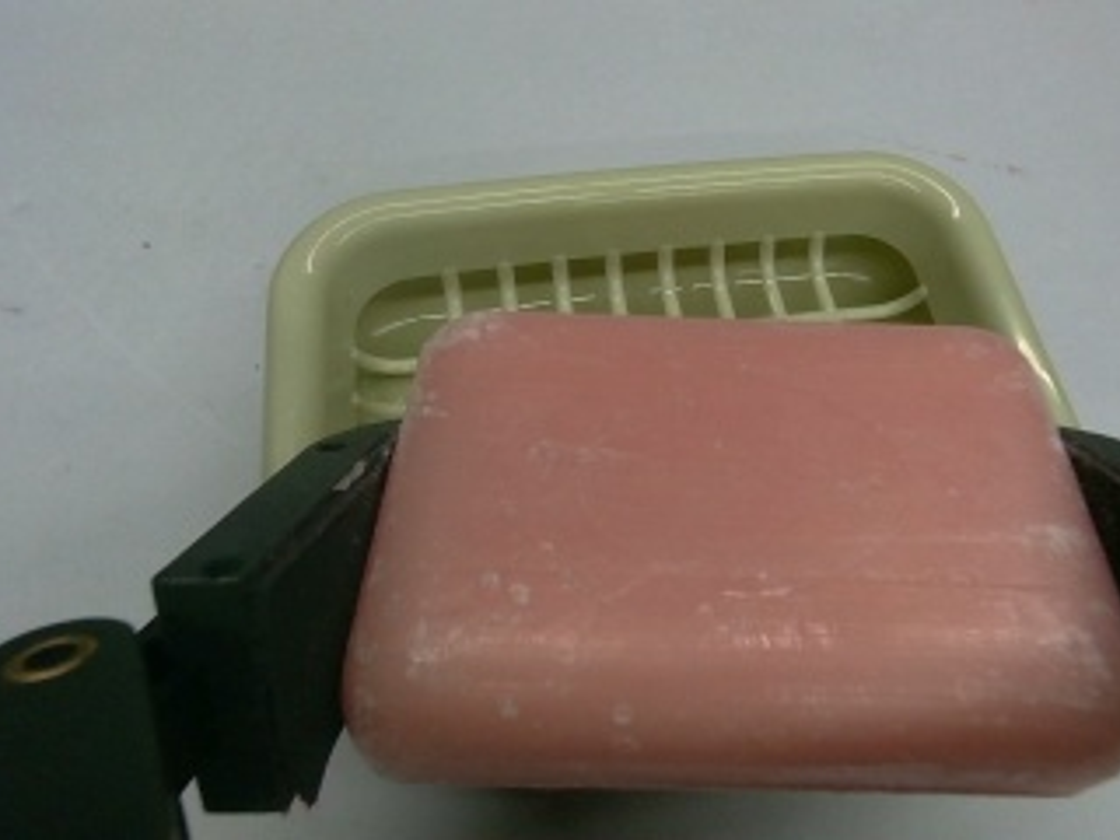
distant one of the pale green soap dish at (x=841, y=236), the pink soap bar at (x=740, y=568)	The pale green soap dish.
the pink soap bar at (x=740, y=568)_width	0.044m.
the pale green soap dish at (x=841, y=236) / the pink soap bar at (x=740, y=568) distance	0.096m.
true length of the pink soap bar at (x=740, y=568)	0.066m.
